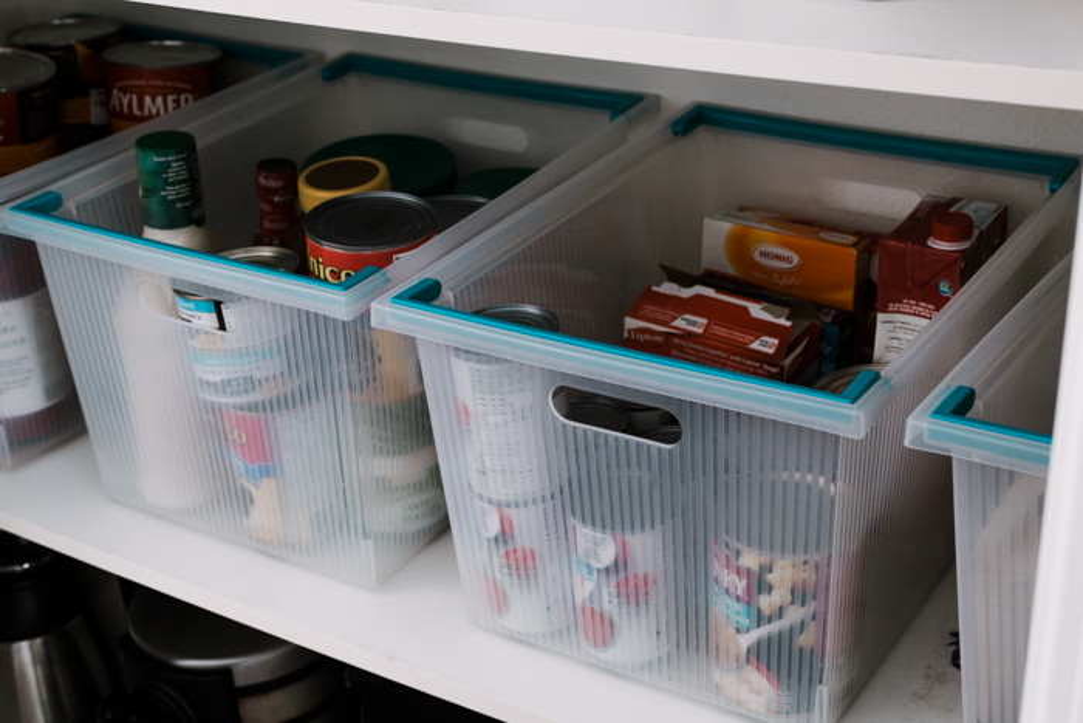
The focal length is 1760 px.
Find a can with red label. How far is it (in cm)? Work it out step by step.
Position in the image: (769, 593)
Edge pixels: (766, 714), (772, 482)
Apparent span = sqrt((772 - 766)**2 + (714 - 482)**2) = 232 px
True span ~ 12.1 cm
Distance from the camera = focal length * true span / apparent span = 1760 * 12.1 / 232 = 91.8 cm
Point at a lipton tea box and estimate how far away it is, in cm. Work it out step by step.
Position in the image: (724, 332)
Edge pixels: (628, 311), (819, 353)
Apparent span = sqrt((819 - 628)**2 + (353 - 311)**2) = 196 px
True span ~ 11.0 cm
Distance from the camera = focal length * true span / apparent span = 1760 * 11.0 / 196 = 98.8 cm
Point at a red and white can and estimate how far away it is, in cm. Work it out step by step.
Position in the image: (624, 568)
Edge pixels: (621, 474), (628, 666)
Apparent span = sqrt((628 - 621)**2 + (666 - 474)**2) = 192 px
True span ~ 10.4 cm
Distance from the camera = focal length * true span / apparent span = 1760 * 10.4 / 192 = 95.3 cm
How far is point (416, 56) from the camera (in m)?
1.267
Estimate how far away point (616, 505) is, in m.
0.940
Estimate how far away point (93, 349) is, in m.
1.095
